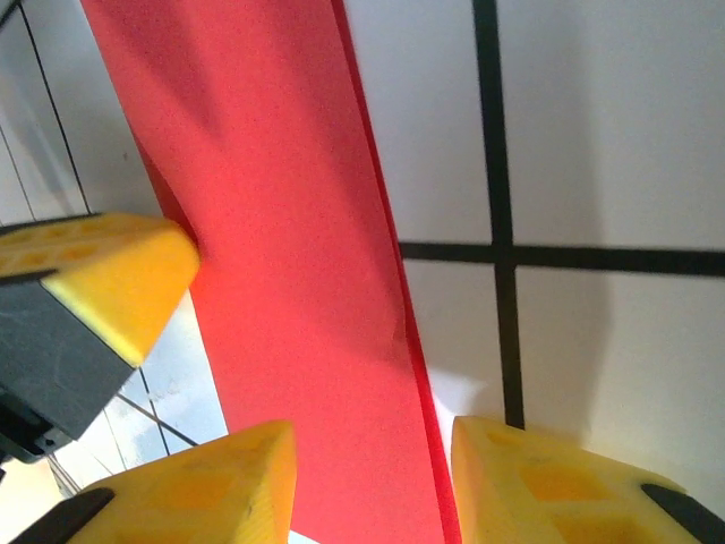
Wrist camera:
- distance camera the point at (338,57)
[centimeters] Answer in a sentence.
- From where the picture was taken, the point at (338,57) is about 8.7 cm away.
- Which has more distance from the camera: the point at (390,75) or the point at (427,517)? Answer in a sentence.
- Of the pair the point at (427,517) and the point at (390,75), the one farther out is the point at (427,517).
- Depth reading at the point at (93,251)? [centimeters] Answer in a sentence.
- From the lens, the point at (93,251) is about 12.7 cm away.
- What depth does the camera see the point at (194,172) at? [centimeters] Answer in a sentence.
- The point at (194,172) appears at a camera distance of 13.5 cm.
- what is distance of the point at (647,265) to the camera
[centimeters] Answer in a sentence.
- The point at (647,265) has a depth from the camera of 6.4 cm.
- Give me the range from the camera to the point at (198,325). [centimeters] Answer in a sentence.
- Along the camera's viewing axis, the point at (198,325) is 16.7 cm out.
